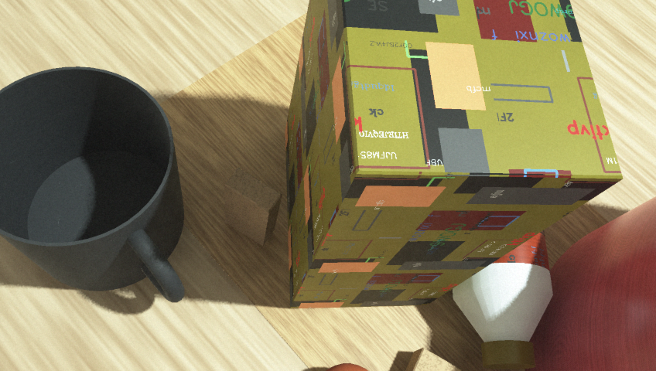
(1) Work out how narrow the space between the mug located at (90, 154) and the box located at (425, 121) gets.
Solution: roughly 6.2cm
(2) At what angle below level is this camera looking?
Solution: roughly 64°
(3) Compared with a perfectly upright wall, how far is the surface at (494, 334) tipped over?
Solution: roughly 31°
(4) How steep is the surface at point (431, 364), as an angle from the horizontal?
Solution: roughly 0°
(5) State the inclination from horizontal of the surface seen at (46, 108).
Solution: roughly 89°
